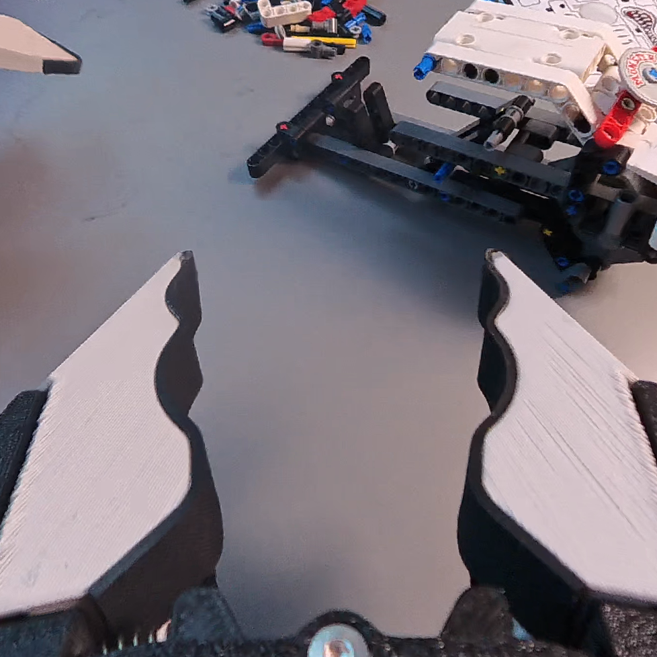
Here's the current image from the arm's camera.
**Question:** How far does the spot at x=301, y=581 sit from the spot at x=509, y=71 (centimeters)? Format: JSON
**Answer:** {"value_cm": 18.2}

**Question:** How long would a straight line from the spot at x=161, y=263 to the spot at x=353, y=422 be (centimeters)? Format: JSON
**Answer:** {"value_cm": 11.5}

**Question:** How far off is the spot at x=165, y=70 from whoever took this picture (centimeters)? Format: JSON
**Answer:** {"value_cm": 31.5}

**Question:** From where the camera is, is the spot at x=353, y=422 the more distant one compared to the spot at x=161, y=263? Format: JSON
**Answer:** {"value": false}

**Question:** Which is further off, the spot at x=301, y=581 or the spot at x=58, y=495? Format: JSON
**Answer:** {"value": "spot at x=301, y=581"}

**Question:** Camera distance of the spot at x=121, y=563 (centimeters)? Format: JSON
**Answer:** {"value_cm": 6.5}

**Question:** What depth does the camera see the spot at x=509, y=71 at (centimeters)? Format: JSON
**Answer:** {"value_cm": 17.7}

